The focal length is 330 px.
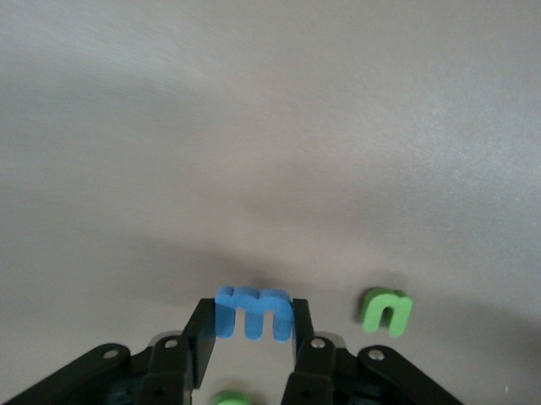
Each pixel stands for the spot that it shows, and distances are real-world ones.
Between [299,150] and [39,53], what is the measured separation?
133 millimetres

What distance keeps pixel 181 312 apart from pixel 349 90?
148mm

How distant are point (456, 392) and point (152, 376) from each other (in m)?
0.188

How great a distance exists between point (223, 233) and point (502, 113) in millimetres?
150

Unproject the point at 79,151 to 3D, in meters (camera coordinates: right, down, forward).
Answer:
(-0.098, -0.028, 0.165)

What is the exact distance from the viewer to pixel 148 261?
178 mm

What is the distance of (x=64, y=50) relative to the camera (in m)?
0.155

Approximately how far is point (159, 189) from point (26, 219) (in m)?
0.076

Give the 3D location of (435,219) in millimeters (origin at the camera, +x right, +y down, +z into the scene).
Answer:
(84, 7, 169)

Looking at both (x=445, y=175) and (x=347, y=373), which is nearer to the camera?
(x=347, y=373)

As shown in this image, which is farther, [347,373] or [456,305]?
[456,305]

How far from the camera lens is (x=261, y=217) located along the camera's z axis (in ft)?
0.562

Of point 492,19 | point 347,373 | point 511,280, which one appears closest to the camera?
point 347,373

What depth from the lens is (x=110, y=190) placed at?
170mm

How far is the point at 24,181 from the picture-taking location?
170 mm

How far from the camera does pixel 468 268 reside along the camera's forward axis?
0.576 ft

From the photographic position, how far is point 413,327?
18.4cm

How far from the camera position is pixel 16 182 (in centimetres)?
17.0

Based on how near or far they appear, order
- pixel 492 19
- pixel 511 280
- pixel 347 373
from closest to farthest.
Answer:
pixel 347 373 → pixel 492 19 → pixel 511 280

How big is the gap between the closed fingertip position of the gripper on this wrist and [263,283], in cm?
2.5

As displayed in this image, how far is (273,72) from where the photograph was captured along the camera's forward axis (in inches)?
6.09

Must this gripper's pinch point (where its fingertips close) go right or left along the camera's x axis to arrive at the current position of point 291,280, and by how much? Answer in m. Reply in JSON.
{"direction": "right", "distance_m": 0.020}

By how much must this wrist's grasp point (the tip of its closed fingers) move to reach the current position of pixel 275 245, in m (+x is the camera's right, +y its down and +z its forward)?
(0.011, -0.041, 0.010)

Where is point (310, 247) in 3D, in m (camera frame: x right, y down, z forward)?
(0.020, 0.022, 0.175)

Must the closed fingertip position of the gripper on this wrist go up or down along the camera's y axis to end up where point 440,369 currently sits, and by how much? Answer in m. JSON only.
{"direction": "down", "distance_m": 0.034}

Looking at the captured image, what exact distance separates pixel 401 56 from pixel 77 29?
152mm

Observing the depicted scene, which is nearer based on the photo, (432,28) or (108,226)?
(432,28)
